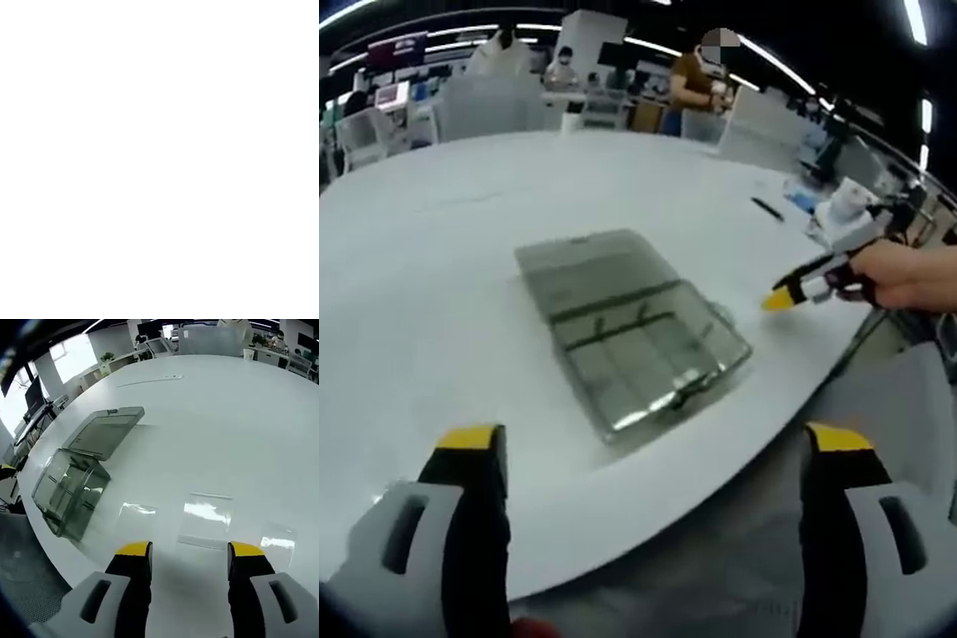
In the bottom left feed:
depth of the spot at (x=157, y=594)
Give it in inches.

about 4 inches

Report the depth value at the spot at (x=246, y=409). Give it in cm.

about 22 centimeters

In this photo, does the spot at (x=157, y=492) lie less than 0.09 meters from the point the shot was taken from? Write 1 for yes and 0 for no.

0

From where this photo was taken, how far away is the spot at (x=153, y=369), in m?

about 0.55 meters

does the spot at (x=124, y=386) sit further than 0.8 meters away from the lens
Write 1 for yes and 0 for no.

0

